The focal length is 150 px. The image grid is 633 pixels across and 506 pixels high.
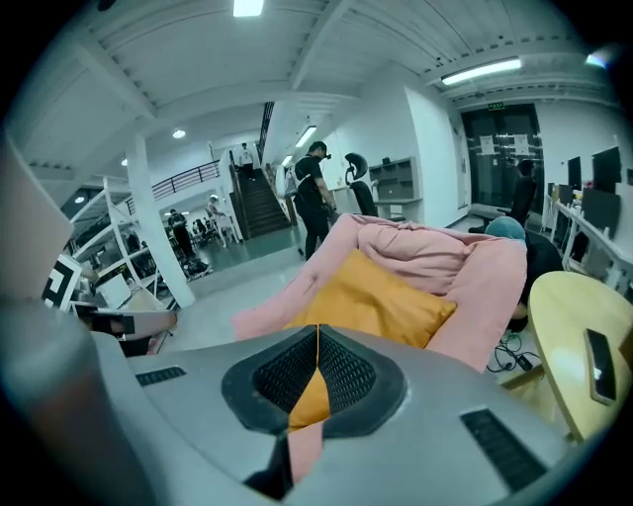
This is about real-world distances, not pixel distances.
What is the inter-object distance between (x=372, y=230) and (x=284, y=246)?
2.136 m

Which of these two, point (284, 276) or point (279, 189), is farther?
point (284, 276)

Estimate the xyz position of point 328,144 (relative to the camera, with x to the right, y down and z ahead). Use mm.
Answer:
(263, -2661, 3158)

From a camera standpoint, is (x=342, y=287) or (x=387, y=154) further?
(x=387, y=154)

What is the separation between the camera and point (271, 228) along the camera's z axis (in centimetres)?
397.5

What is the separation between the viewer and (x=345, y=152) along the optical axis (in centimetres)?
279.3

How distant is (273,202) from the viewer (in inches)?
179.60

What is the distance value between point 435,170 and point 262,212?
4269 millimetres

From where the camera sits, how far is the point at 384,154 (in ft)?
6.737

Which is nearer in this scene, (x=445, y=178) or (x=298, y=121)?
(x=445, y=178)

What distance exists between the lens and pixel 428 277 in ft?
1.000

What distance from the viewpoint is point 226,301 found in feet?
5.779

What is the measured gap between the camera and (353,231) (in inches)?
22.92

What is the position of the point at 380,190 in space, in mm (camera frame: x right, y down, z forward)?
(1076, -1112, 2370)

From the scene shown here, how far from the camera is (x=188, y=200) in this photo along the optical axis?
4.815 metres

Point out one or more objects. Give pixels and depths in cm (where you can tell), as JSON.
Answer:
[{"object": "pink seat", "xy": [476, 288]}, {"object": "pillow", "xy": [381, 302], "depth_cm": 29.7}]

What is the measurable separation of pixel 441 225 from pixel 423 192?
0.834 m

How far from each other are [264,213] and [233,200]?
1.050 meters
